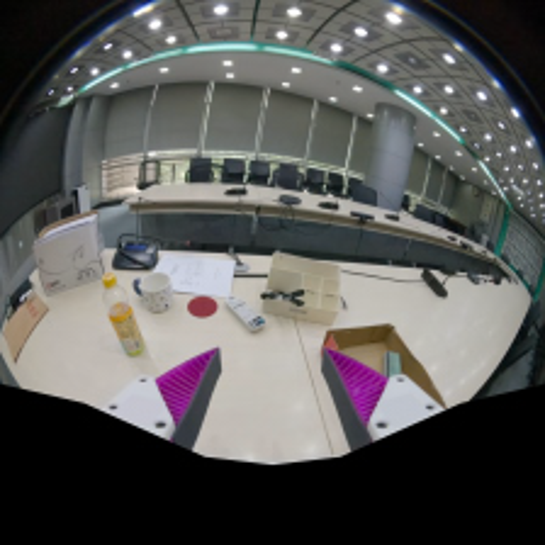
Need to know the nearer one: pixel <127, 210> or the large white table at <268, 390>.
the large white table at <268, 390>
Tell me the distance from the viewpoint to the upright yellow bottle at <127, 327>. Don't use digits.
thirty-six centimetres
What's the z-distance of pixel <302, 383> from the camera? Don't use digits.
forty-three centimetres
